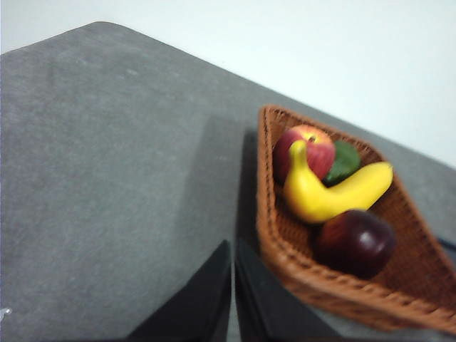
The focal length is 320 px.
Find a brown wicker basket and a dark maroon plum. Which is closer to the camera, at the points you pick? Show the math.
Brown wicker basket: at (334, 296), depth ≈ 24.5 cm
Dark maroon plum: at (354, 243), depth ≈ 27.7 cm
Compare the depths: 24.5 < 27.7
Answer: brown wicker basket
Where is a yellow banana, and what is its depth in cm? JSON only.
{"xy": [320, 193], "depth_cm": 31.6}
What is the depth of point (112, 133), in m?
0.36
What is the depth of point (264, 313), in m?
0.07
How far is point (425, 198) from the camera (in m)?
0.57
